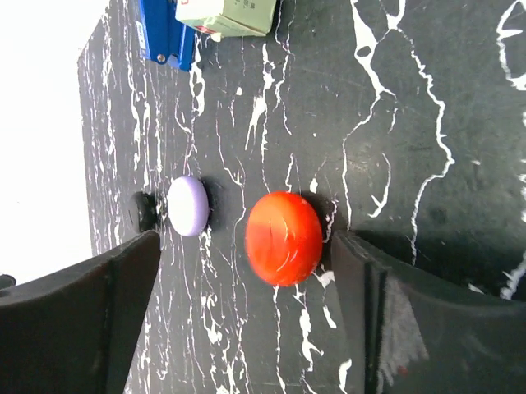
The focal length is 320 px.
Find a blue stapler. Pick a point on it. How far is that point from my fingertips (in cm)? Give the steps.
Where the fingertips would meet: pixel (245, 236), depth ~ 14.9 cm
Blue stapler: pixel (165, 38), depth ~ 25.4 cm
Ahead = object depth - fingertip depth = 25.4 - 14.9 = 10.5 cm
Right of the fingertips ~ -6.9 cm
Down from the fingertips ~ -14.4 cm
Distance = sqrt(ahead**2 + right**2 + down**2) = sqrt(10.5**2 + (-6.9)**2 + (-14.4)**2) = 19.1 cm
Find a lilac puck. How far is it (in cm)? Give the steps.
Position in the image: (189, 209)
Edge pixels: (186, 176), (190, 235)
Apparent size = sqrt((190 - 186)**2 + (235 - 176)**2) = 59 px
Physical size ~ 4.7 cm
Distance from the camera = focal length * physical size / apparent size = 320 * 4.7 / 59 = 25.5 cm
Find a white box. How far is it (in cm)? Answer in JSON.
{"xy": [219, 18], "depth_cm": 16.3}
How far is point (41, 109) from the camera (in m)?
0.674
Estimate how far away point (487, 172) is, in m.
0.105
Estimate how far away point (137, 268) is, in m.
0.121
